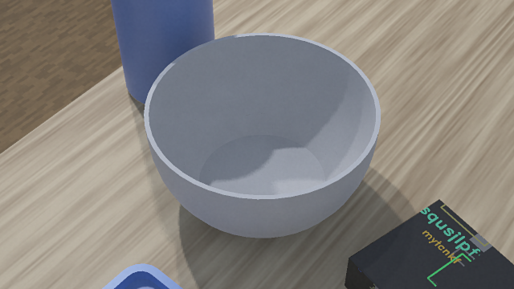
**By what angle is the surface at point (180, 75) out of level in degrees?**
87

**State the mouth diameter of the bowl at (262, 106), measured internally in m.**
0.129

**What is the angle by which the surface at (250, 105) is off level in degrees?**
56

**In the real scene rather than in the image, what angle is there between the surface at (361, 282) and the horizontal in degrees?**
90

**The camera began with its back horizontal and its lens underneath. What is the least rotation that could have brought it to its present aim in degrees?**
43

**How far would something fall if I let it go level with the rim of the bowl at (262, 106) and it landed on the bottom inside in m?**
0.065

